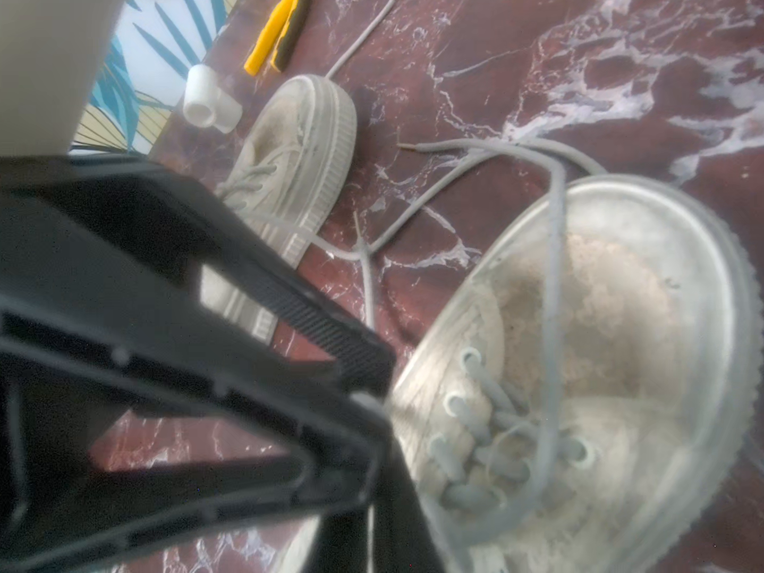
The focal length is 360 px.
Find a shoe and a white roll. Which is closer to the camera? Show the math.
Shoe: at (285, 182), depth ~ 25.1 cm
White roll: at (211, 106), depth ~ 39.6 cm
Compare the depths: 25.1 < 39.6
Closer to the camera: shoe
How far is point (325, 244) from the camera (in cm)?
26.1
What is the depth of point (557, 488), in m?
0.11
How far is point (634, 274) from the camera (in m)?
0.12
